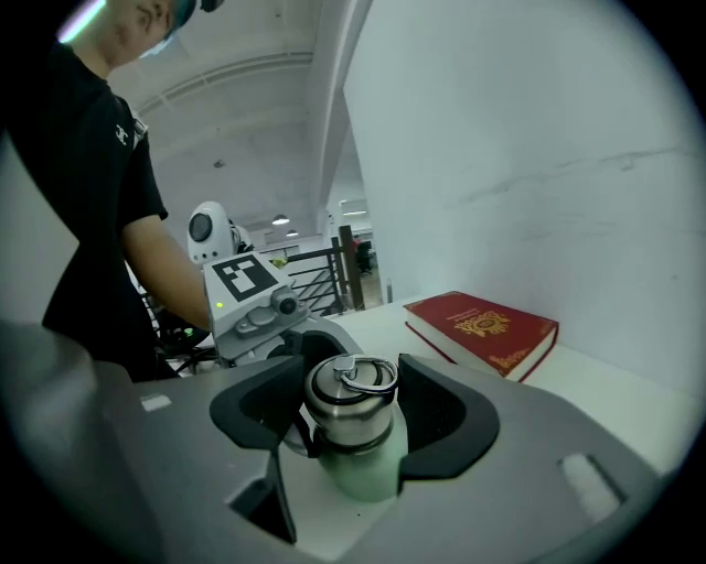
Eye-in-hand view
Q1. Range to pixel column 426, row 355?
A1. Approx. 0.277 m.

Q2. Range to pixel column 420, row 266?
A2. Approx. 0.574 m.

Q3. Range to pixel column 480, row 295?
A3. Approx. 0.345 m.

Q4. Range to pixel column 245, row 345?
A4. Approx. 0.125 m.

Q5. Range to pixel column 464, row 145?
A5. Approx. 0.275 m.

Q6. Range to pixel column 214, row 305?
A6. Approx. 0.114 m.

